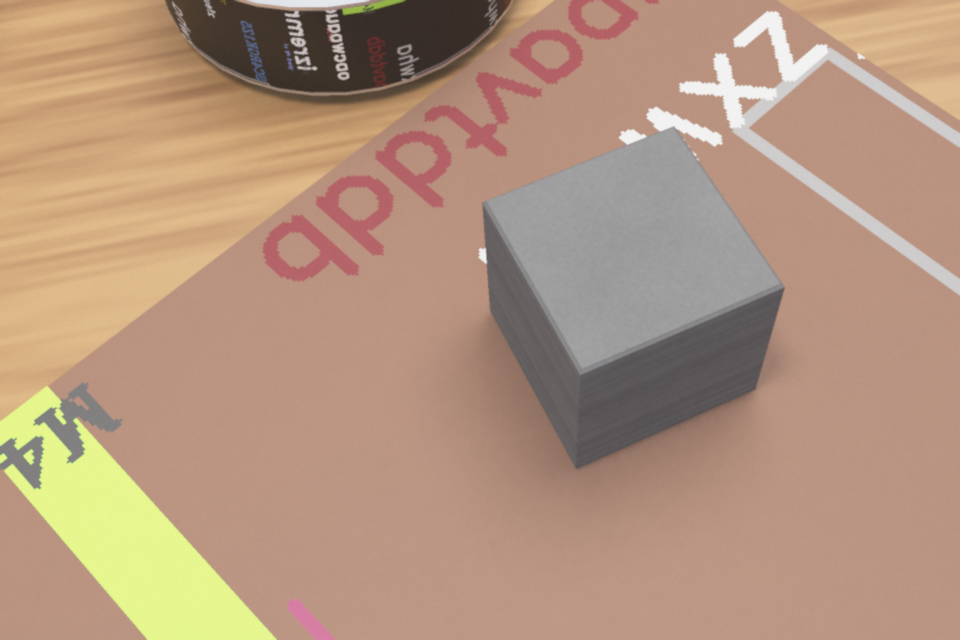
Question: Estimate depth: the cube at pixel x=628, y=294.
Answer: ~22 cm

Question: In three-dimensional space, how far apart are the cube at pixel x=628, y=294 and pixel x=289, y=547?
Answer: ~8 cm

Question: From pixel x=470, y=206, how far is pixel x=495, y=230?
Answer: ~5 cm

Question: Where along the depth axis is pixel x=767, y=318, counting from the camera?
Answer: ~23 cm

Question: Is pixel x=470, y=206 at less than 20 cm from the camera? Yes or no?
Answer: no

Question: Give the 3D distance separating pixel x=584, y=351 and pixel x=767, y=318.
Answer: ~4 cm

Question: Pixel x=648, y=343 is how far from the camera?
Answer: ~22 cm

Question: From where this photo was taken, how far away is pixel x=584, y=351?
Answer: ~22 cm

